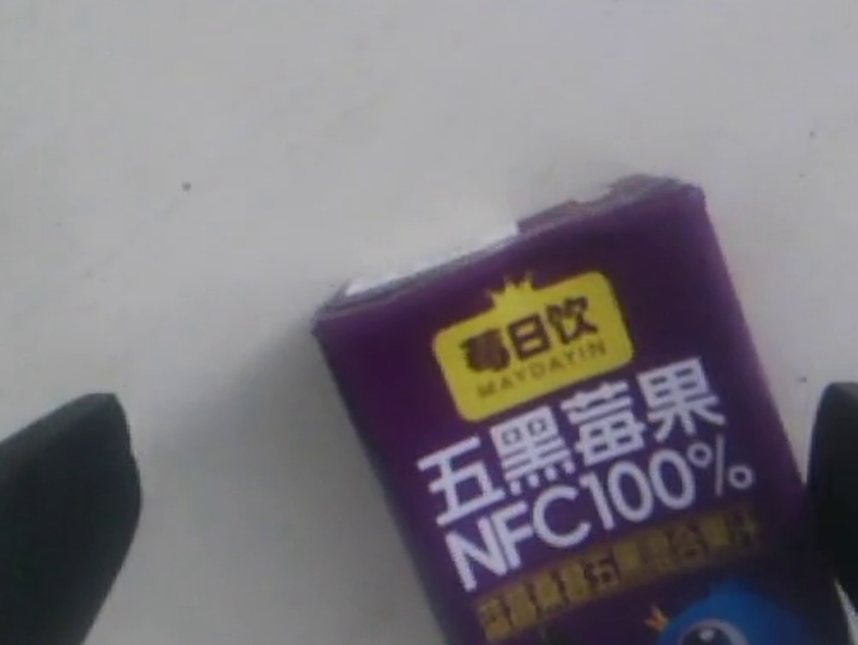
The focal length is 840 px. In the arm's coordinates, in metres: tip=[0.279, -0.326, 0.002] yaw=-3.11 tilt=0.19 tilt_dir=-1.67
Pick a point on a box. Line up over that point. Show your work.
Box: at (590, 488)
Going straight down, the gripper lands at: (487, 518)
Error right in the image ≈ 0.012 m
Error up in the image ≈ 0.011 m
Image right, in the arm's axes = (cos(yaw), sin(yaw)) = (cos(-3.11), sin(-3.11)) = (-1.000, -0.032)
Image up, in the arm's axes = (-sin(yaw), cos(yaw)) = (0.032, -1.000)
Move = error right · image right + error up · image up = 0.012 · (-1.000, -0.032) + 0.011 · (0.032, -1.000) = (-0.012, -0.011) m
Target = tip + move = (0.279, -0.326) + (-0.012, -0.011) = (0.267, -0.337) m
Length of the move = √((-0.012)² + (-0.011)²) = 0.016 m
Lined up before the move (within 0.02 m)? 0.016 < 0.02, so yes
